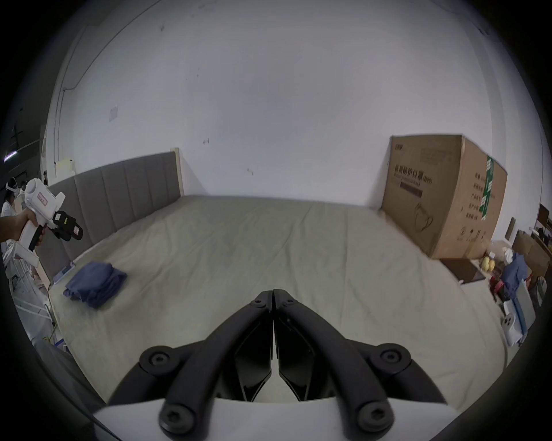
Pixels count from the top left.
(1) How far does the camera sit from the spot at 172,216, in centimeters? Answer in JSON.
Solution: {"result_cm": 76.6}
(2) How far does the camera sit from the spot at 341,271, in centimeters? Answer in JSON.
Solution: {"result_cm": 43.8}
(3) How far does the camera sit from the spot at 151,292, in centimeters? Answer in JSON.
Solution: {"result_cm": 32.1}
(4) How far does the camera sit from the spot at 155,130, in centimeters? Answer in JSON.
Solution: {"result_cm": 100.5}
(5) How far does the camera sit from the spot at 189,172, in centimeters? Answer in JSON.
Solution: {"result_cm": 112.4}
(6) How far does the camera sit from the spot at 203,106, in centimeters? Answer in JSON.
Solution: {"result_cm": 90.2}
